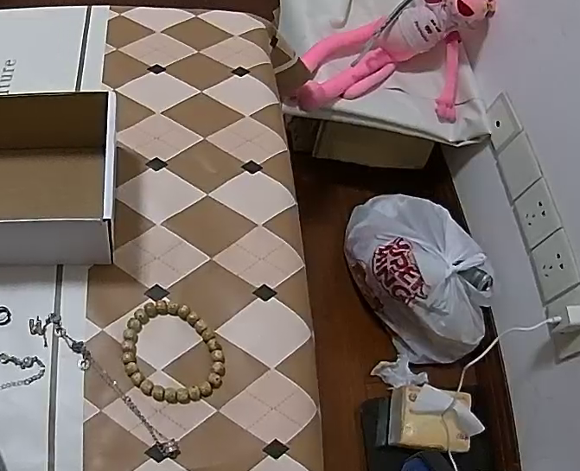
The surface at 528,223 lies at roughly 82.5 centimeters from the camera.
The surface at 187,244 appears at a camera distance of 42.2 centimeters.
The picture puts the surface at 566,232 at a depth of 73.8 centimeters.
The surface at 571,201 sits 72.7 centimeters from the camera.
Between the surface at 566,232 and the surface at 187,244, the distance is 59.9 centimeters.
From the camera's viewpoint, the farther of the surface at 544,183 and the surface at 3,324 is the surface at 544,183.
